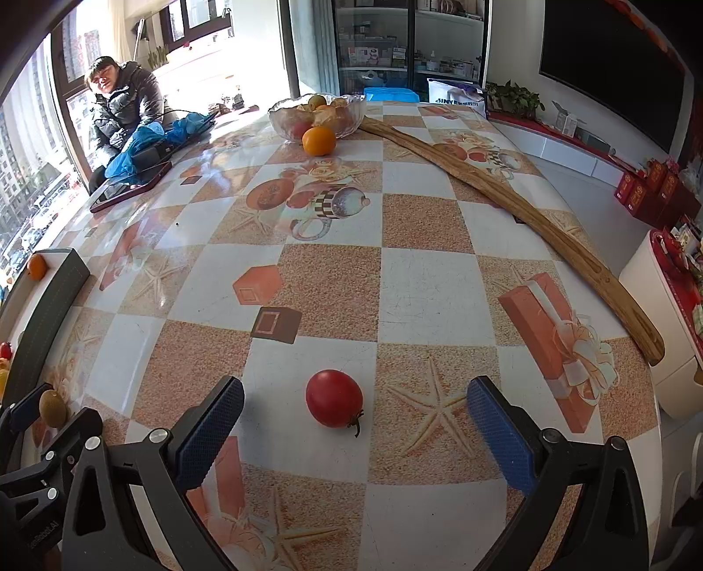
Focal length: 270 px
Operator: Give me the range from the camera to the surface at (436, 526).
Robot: 7.7 cm
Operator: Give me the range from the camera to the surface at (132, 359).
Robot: 12.3 cm
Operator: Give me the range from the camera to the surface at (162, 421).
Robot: 10.3 cm
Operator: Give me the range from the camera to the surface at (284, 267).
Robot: 16.0 cm
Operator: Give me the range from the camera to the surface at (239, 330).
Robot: 13.5 cm
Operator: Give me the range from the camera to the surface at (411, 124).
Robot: 32.7 cm
